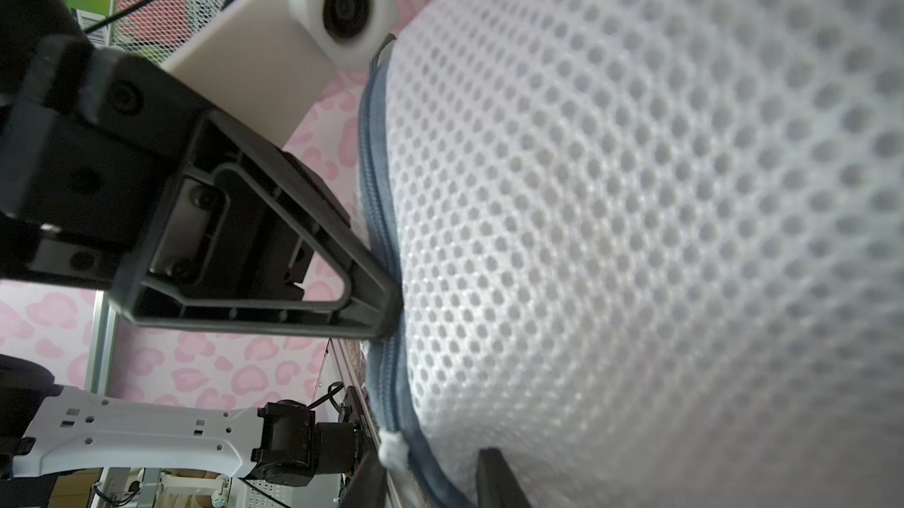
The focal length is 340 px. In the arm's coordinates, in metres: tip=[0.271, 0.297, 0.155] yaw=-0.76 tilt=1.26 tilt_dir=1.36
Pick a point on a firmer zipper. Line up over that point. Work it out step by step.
Firmer zipper: at (385, 225)
Spot straight below the gripper: (428, 471)
Gap right in the image ≈ 0.025 m (as if seen from straight overhead; perspective puts the point's pixel left of the landing spot)
Gap up in the image ≈ 0.053 m
Image right, in the arm's axes = (cos(yaw), sin(yaw)) = (cos(-0.76), sin(-0.76)) = (0.725, -0.689)
Image up, in the arm's axes = (-sin(yaw), cos(yaw)) = (0.689, 0.725)
Move = gap right × image right + gap up × image up = 0.025 × (0.725, -0.689) + 0.053 × (0.689, 0.725) = (0.055, 0.021) m
Goal = tip + move = (0.271, 0.297) + (0.055, 0.021) = (0.326, 0.318) m
Distance to move = √(0.055² + 0.021²) = 0.059 m
Lined up before moving (within 0.02 m)? 0.059 ≥ 0.02, so no
